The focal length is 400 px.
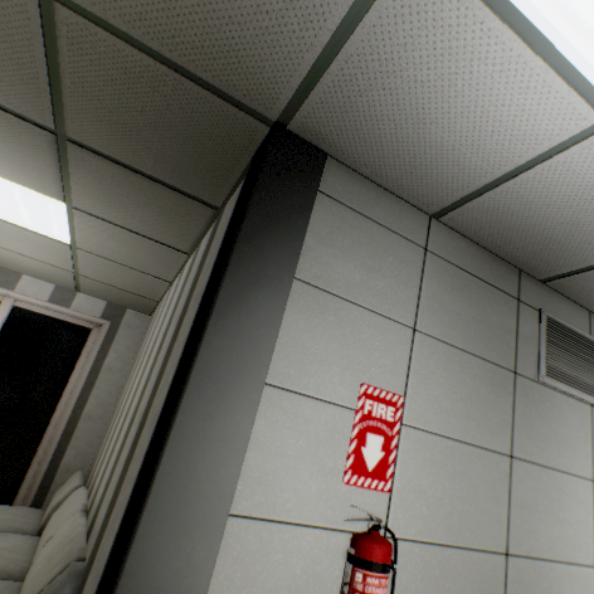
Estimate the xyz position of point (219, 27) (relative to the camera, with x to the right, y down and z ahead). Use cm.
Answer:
(-29, -103, 158)

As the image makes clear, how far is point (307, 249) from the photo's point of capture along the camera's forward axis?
1.90 metres

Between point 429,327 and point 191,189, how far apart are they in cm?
174

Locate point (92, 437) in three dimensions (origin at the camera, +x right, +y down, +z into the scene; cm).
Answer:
(-272, 189, 572)

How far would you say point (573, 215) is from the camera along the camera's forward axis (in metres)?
1.96

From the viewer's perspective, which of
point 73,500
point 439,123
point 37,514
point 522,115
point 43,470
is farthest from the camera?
point 43,470

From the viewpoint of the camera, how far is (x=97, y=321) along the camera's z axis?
6.04m

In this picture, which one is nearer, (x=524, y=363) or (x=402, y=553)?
(x=402, y=553)

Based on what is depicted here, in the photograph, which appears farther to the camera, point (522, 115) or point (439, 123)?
point (439, 123)

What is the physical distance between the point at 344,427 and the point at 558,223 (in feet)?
5.14

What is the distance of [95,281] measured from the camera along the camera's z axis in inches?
209

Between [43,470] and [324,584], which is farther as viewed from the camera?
[43,470]

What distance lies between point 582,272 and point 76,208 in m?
3.78

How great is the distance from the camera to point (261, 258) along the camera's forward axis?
1.75 m

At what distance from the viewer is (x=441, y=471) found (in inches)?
76.3

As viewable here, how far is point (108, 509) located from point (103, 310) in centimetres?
430

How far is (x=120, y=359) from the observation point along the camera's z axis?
608 cm

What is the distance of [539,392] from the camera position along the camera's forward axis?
239 centimetres

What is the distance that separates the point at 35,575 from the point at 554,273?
376 cm

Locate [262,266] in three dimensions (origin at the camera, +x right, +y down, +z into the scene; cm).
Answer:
(-14, -13, 175)

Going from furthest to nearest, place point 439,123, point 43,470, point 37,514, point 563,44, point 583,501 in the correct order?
1. point 43,470
2. point 37,514
3. point 583,501
4. point 439,123
5. point 563,44

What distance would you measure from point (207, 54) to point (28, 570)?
3885mm

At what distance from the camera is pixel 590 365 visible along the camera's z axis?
266 centimetres
